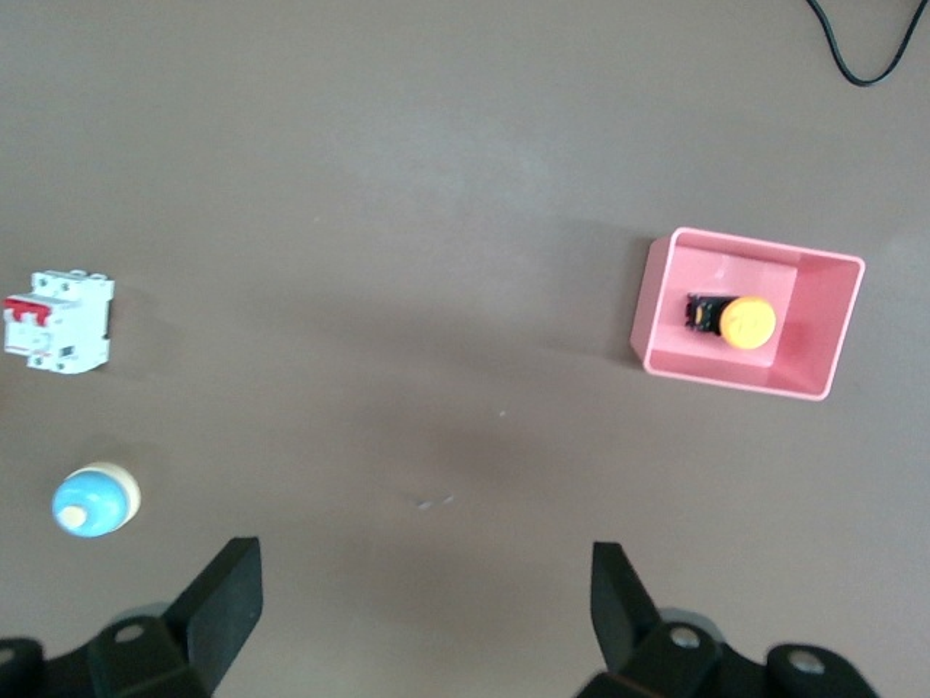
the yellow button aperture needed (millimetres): 38
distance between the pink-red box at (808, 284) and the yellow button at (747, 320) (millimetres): 98
